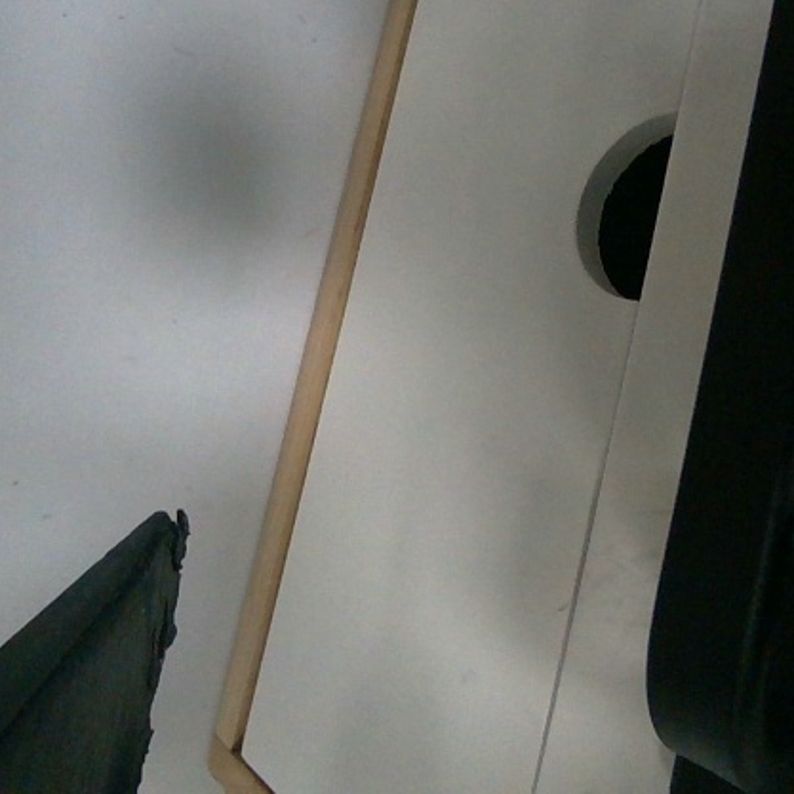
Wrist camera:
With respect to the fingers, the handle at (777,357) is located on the right.
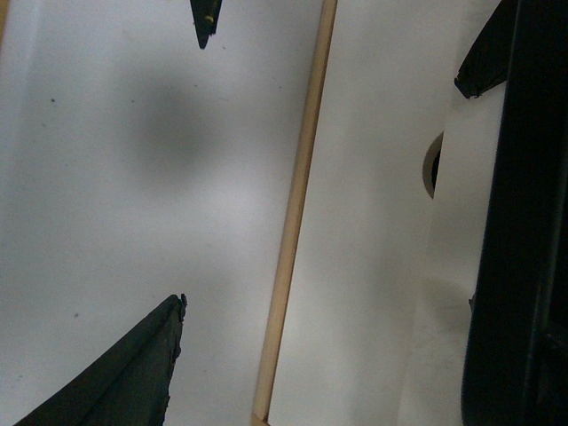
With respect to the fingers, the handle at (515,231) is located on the right.
